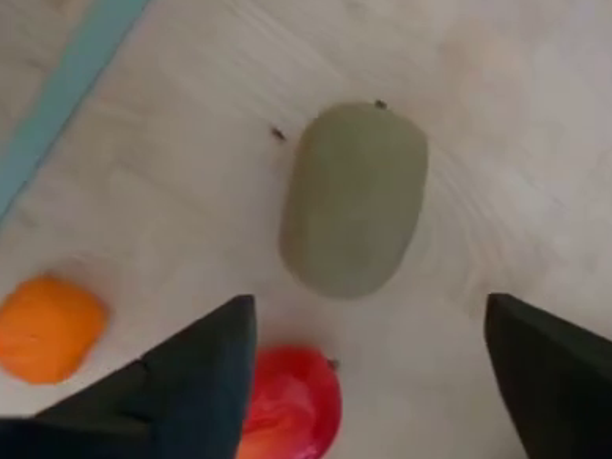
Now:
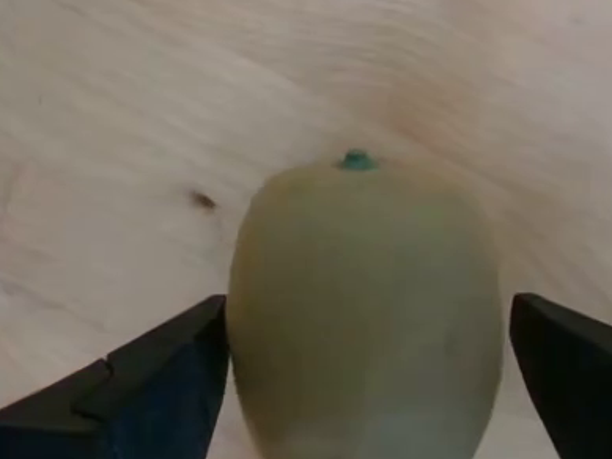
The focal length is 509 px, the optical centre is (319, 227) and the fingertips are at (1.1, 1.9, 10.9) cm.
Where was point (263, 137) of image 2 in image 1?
[319, 101]
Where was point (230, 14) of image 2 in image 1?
[317, 29]
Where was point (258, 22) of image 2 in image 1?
[333, 38]
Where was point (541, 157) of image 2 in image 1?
[472, 145]
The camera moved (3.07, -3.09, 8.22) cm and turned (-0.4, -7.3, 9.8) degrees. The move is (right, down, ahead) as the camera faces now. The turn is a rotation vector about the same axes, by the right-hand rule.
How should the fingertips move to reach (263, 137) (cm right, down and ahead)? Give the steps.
Same point in image 1: (319, 101)
Lens distortion: small
Corrected for the turn = (319, 101) rotated by (0.4, 7.3, -9.8) degrees = (362, 93)
Shift in x = 362 - 263 = 99 px
Pixels from centre = 362 - 319 = 43 px
Depth = (focal length · move right - pixels from centre · move ahead) / shift = (509 · 3.07 - 43 · 8.22) / 99 = (1562.63 - 353.46) / 99 = 1209.17 / 99 = 12.2 cm
Right of the camera = (x - centre x) · depth / focal length = (263 - 319) · 12.2 / 509 = -1.3 cm
Down from the camera = (y - centre y) · depth / focal length = (137 - 227) · 12.2 / 509 = -2.2 cm
From the fingertips = (right, down, depth) - fingertips = (-1.3, -2.2, 12.2) - (1.1, 1.9, 10.9) = (-2.4, -4.1, 1.3) cm
Between the fingers? no
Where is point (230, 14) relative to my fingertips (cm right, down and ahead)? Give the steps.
Same point in image 1: (317, 29)
Lens distortion: small
Corrected for the turn = (317, 29) rotated by (0.4, 7.3, -9.8) degrees = (348, 22)
Shift in x = 348 - 230 = 118 px
Pixels from centre = 348 - 319 = 29 px
Depth = (focal length · move right - pixels from centre · move ahead) / shift = (509 · 3.07 - 29 · 8.22) / 118 = (1562.63 - 238.38) / 118 = 1324.25 / 118 = 11.2 cm
Right of the camera = (x - centre x) · depth / focal length = (230 - 319) · 11.2 / 509 = -2.0 cm
Down from the camera = (y - centre y) · depth / focal length = (14 - 227) · 11.2 / 509 = -4.7 cm
From the fingertips = (right, down, depth) - fingertips = (-2.0, -4.7, 11.2) - (1.1, 1.9, 10.9) = (-3.1, -6.6, 0.3) cm
Between the fingers? no
